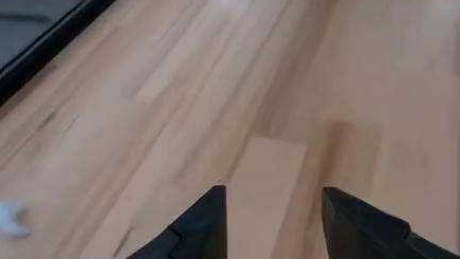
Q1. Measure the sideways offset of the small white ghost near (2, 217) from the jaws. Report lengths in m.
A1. left by 0.189 metres

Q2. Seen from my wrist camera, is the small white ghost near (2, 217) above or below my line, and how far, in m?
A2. down by 0.073 metres

